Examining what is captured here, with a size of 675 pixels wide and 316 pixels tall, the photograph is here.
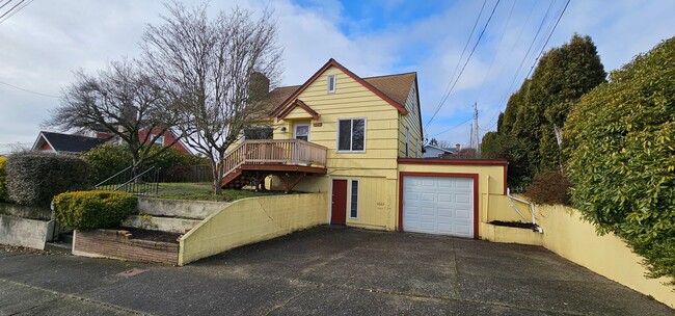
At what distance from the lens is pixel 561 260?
720 cm

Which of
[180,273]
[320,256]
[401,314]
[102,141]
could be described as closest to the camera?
[401,314]

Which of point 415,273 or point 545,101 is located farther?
point 545,101

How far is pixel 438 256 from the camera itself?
7414 mm

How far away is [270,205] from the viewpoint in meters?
9.01

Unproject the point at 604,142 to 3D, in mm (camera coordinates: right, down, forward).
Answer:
(4440, -250, 5004)

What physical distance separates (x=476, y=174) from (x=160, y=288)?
9709 mm

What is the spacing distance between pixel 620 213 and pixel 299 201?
8.18m

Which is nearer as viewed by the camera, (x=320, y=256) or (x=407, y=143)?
(x=320, y=256)

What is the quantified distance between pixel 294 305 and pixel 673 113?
5.99 m

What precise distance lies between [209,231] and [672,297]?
8098 mm

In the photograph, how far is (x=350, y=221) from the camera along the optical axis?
11.9 m

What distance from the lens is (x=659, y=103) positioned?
436cm

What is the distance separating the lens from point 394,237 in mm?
9984

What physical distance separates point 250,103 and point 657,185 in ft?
30.2

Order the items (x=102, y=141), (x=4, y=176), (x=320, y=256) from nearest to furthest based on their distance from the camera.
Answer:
1. (x=320, y=256)
2. (x=4, y=176)
3. (x=102, y=141)

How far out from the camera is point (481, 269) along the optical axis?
6.16 m

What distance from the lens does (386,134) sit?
11.6m

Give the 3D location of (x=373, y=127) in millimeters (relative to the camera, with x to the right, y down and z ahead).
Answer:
(1400, -1197, 11773)

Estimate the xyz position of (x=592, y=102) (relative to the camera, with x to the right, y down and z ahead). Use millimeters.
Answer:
(5136, -1119, 6070)

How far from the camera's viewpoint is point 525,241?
9.24 metres

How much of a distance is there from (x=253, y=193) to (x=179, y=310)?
651 cm

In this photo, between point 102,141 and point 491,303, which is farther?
point 102,141
